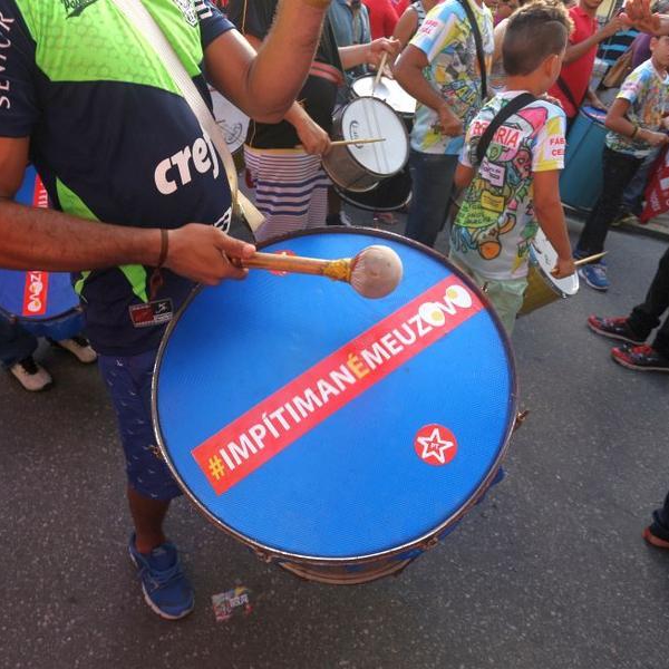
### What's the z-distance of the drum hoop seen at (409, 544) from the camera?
74.5 cm

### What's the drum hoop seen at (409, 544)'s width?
44.2 cm

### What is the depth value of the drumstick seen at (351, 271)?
80.7 cm

